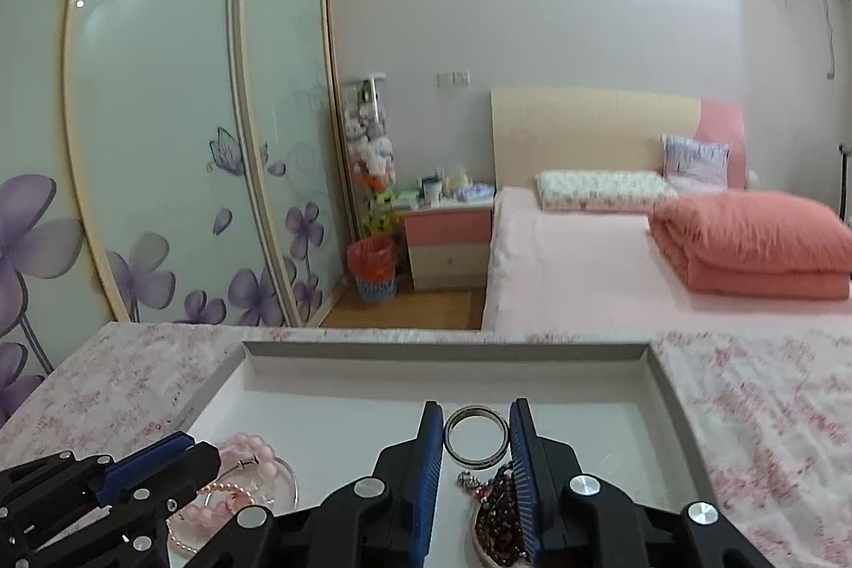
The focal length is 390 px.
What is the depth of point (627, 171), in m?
1.957
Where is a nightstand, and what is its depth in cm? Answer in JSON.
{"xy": [447, 236], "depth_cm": 196.5}
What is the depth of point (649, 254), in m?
1.260
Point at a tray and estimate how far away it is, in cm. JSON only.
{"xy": [327, 405], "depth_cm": 27.6}
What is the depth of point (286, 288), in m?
1.595
